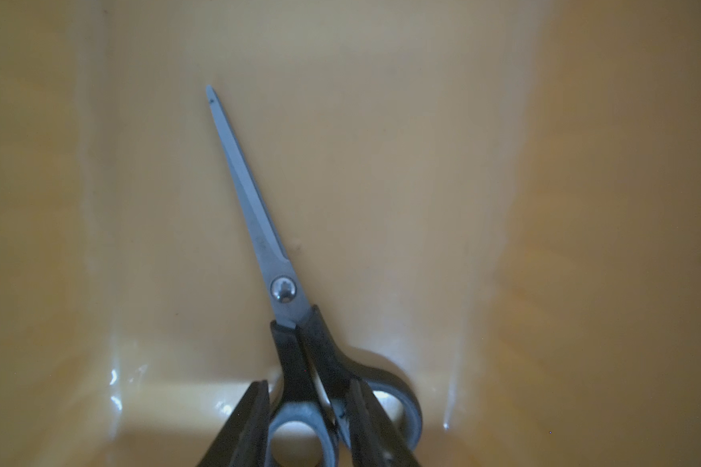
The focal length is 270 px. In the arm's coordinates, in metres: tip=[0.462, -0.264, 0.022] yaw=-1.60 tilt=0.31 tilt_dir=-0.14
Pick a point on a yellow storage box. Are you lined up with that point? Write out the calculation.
Yellow storage box: pixel (393, 153)
Going straight down, the gripper lands at: (311, 385)
Offset right in the picture ≈ 0.027 m
Offset up in the picture ≈ 0.077 m
Picture right, in the arm's axes = (cos(yaw), sin(yaw)) = (cos(-1.60), sin(-1.60)) = (-0.029, -1.000)
Picture up, in the arm's axes = (-sin(yaw), cos(yaw)) = (1.000, -0.029)
Move = offset right × picture right + offset up × picture up = 0.027 × (-0.029, -1.000) + 0.077 × (1.000, -0.029) = (0.076, -0.029) m
Goal = tip + move = (0.462, -0.264) + (0.076, -0.029) = (0.538, -0.293) m
Length of the move = √(0.076² + (-0.029)²) = 0.081 m
Lined up (within 0.02 m)? 0.081 ≥ 0.02, so no
